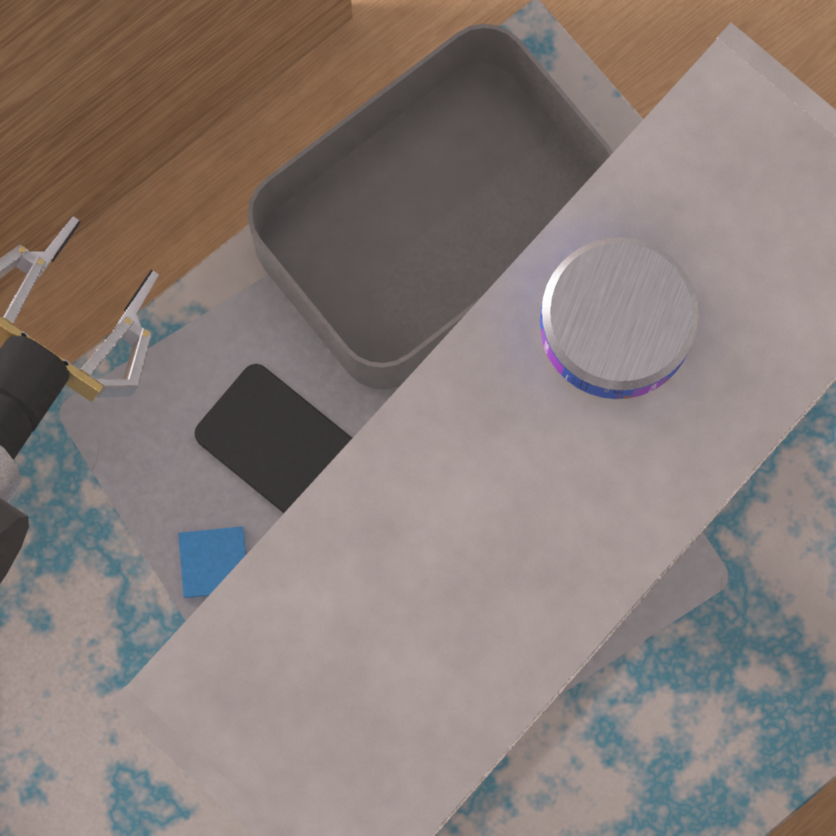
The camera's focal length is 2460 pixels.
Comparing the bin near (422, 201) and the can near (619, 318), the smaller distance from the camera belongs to the can.
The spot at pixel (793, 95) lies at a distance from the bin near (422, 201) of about 1.8 ft.
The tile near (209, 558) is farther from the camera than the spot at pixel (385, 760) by 1.8 ft.
